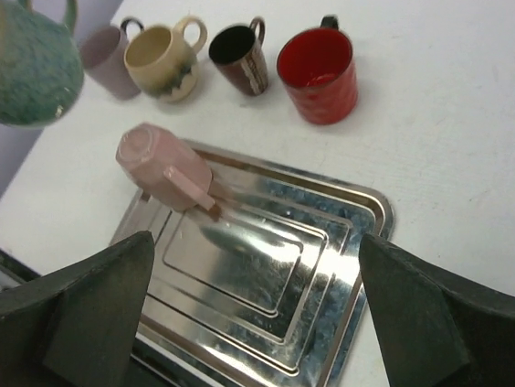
1. Would you disagree or agree that, from the camera's view, the matte pink mug is not on the gripper's right?
Agree
2. Seen from the camera, would moving rightward make the gripper's sideways miss of the matte pink mug worse?
Yes
